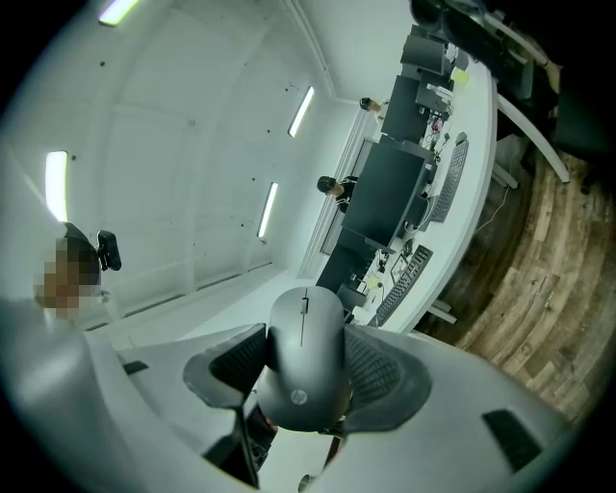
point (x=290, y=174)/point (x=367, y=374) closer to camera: point (x=367, y=374)
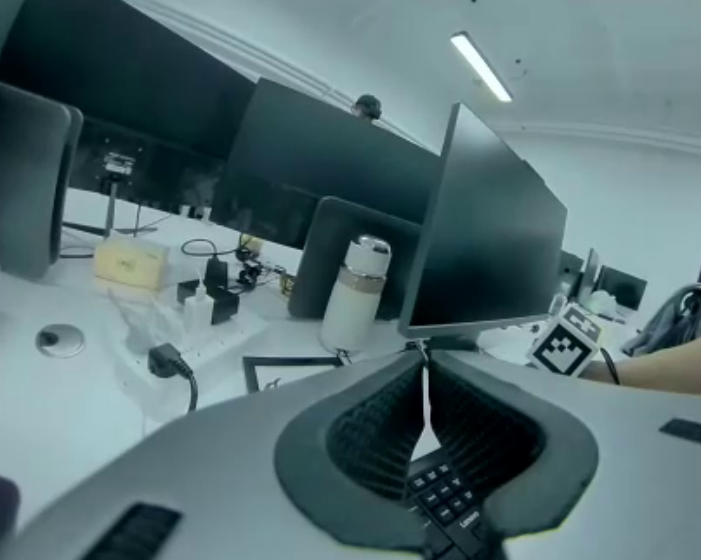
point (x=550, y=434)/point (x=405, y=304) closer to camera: point (x=550, y=434)
